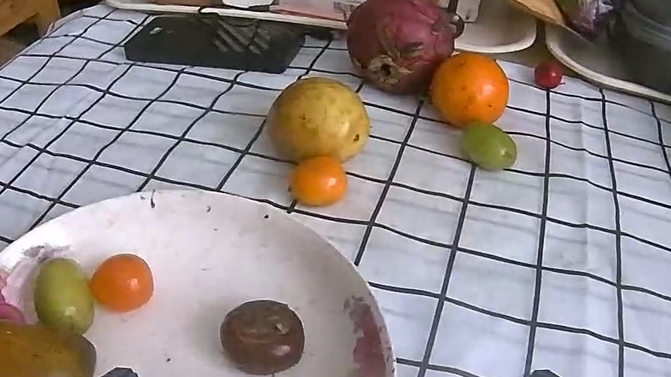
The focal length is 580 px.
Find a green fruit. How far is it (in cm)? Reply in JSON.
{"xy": [488, 147], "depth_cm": 34.4}
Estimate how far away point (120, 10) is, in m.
0.528
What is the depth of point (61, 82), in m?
0.435
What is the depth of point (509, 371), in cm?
24.9
